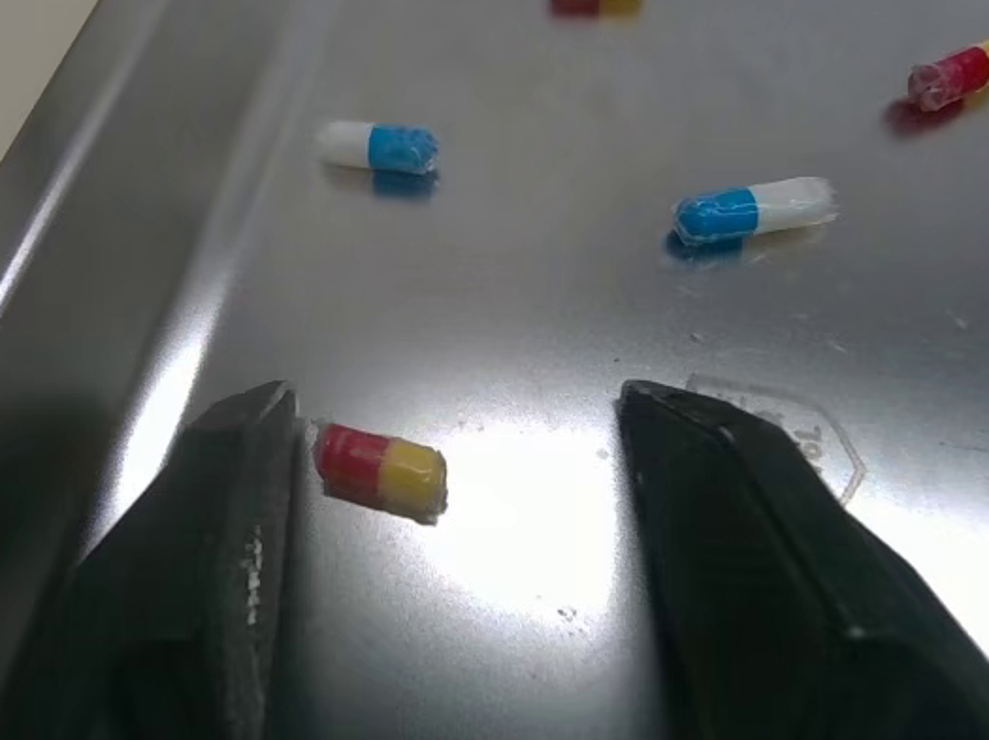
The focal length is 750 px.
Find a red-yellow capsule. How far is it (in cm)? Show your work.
Location: (379, 469)
Edges: (313, 451), (447, 492)
Apparent size = √((447 - 313)² + (492 - 451)²) = 140 px
Actual size ≈ 1.9 cm
Depth = focal length · actual size / apparent size = 750 · 1.9 / 140 = 10.2 cm
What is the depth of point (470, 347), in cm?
11.6
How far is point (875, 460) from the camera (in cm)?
10.1
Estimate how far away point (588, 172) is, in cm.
13.1
